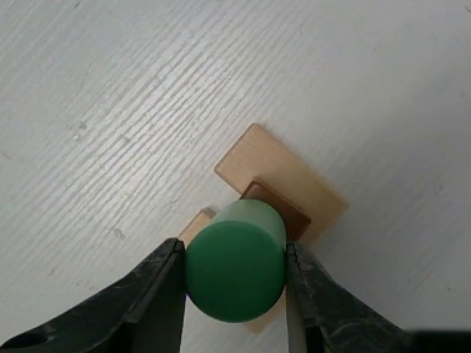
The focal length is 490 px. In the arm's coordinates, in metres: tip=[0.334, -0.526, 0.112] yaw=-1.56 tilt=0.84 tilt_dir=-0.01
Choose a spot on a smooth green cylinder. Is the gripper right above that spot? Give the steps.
Smooth green cylinder: pixel (235, 256)
Where the gripper would land: (236, 253)
Offset right in the picture ≈ 0.000 m
Offset up in the picture ≈ 0.000 m
Picture right, in the arm's axes = (cos(yaw), sin(yaw)) = (cos(-1.56), sin(-1.56)) = (0.011, -1.000)
Picture up, in the arm's axes = (-sin(yaw), cos(yaw)) = (1.000, 0.011)
Move = offset right × picture right + offset up × picture up = 0.000 × (0.011, -1.000) + 0.000 × (1.000, 0.011) = (0.000, 0.000) m
Goal = tip + move = (0.334, -0.526) + (0.000, 0.000) = (0.334, -0.526) m
Distance to move = √(0.000² + 0.000²) = 0.000 m
Lined up (within 0.02 m)? 0.000 < 0.02, so yes
